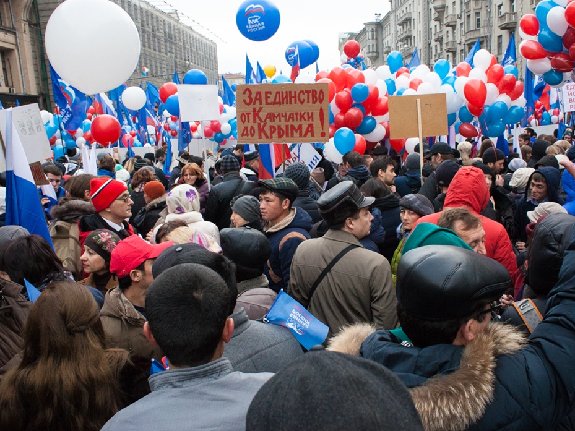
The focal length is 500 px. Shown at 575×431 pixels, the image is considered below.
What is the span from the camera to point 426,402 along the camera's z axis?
4.04 feet

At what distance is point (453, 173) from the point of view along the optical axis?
4721 mm

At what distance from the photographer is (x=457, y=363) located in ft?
4.44

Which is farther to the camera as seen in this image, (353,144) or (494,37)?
(494,37)

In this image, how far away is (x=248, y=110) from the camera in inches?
231

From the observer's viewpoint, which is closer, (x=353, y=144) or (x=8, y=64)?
(x=353, y=144)

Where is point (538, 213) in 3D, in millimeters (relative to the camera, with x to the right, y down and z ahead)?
(1721, -13, 3399)

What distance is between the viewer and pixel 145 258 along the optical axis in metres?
2.67

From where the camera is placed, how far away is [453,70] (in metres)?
12.3

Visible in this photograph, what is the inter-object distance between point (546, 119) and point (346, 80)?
15.8m

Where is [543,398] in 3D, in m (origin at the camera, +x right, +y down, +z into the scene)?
(0.65, 0.47, 1.27)

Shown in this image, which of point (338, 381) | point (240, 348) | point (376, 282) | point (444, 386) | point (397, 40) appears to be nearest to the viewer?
point (338, 381)

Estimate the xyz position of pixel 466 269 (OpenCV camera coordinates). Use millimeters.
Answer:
(499, 150, 1384)

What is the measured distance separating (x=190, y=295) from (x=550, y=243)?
1.48m

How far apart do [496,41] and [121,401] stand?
51713 mm

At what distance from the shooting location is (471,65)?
11.9 m

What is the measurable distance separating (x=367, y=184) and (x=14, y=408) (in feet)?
10.7

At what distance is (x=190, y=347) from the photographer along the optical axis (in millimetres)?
1598

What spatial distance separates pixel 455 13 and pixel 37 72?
140ft

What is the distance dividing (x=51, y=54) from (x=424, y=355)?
19.1ft

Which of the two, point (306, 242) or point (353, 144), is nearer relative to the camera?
point (306, 242)

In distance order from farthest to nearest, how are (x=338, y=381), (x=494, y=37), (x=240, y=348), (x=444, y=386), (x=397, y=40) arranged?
(x=397, y=40) → (x=494, y=37) → (x=240, y=348) → (x=444, y=386) → (x=338, y=381)

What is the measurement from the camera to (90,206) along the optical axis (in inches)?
162
